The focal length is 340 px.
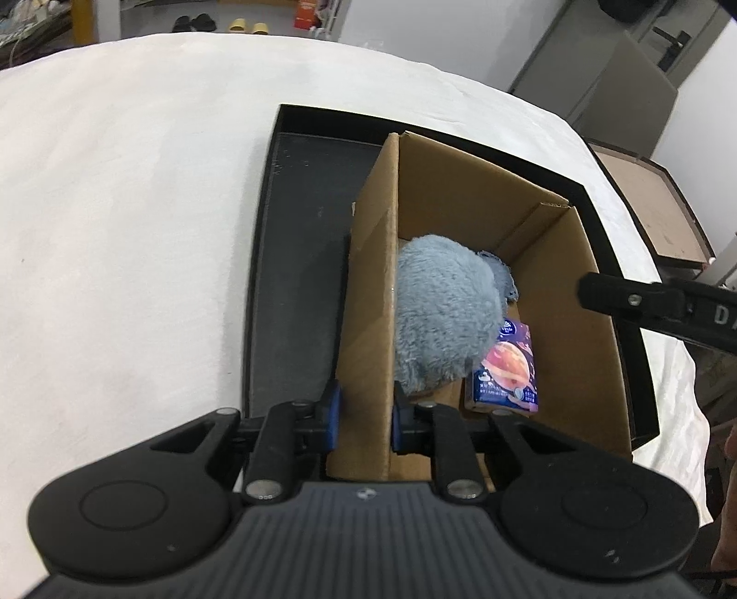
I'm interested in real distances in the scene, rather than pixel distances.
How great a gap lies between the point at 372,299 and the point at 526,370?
0.436ft

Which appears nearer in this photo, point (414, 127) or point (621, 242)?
point (414, 127)

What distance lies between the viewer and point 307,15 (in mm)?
1452

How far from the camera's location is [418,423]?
0.340 feet

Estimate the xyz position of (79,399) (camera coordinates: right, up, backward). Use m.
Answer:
(-0.189, -0.061, -0.162)

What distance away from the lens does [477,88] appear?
22.26 inches

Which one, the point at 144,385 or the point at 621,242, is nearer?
the point at 144,385

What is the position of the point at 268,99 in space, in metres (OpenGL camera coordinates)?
(-0.120, 0.256, -0.356)

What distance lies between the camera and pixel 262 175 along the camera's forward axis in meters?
0.292

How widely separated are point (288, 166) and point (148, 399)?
0.755 feet

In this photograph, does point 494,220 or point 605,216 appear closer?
point 494,220

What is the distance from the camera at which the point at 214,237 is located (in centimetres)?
24.7

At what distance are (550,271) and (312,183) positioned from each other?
21.4 cm

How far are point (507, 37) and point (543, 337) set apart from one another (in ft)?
5.624

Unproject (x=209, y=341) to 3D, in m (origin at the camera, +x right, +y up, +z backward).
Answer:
(-0.104, -0.022, -0.211)

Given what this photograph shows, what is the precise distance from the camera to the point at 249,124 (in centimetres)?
32.4

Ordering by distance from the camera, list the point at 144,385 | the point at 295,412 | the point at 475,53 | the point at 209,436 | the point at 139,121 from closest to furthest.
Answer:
the point at 209,436
the point at 295,412
the point at 144,385
the point at 139,121
the point at 475,53

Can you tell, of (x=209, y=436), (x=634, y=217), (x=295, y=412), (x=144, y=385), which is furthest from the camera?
(x=634, y=217)

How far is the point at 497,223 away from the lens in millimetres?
239

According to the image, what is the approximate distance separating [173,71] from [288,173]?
30.3 centimetres

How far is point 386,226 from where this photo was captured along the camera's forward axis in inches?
6.05

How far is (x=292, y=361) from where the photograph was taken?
0.719ft

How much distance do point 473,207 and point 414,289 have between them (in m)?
0.101
